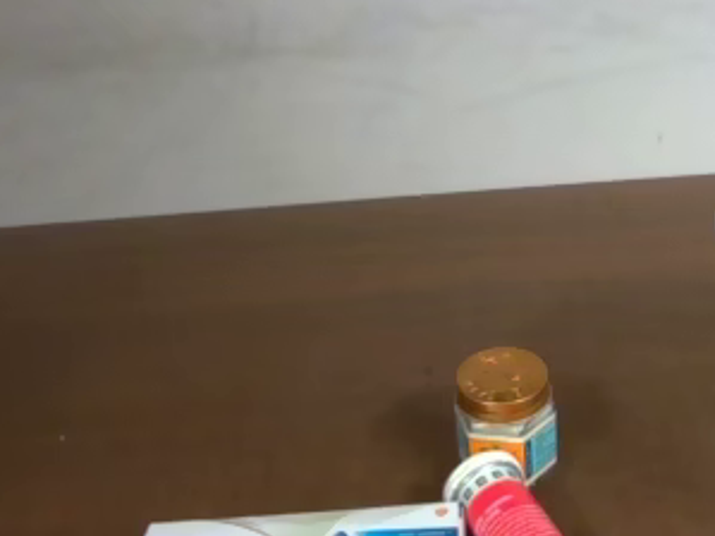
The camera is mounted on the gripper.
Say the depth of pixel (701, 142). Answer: 58.3 cm
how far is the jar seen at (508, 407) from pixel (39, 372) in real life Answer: 29.6 cm
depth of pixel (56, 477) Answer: 39.1 cm
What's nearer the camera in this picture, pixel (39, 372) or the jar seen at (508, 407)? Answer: the jar seen at (508, 407)
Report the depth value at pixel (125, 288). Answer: 56.2 cm
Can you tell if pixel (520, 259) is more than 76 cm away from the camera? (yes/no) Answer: no
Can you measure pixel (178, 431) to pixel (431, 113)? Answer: 31.7 cm
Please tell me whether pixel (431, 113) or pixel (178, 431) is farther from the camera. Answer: pixel (431, 113)
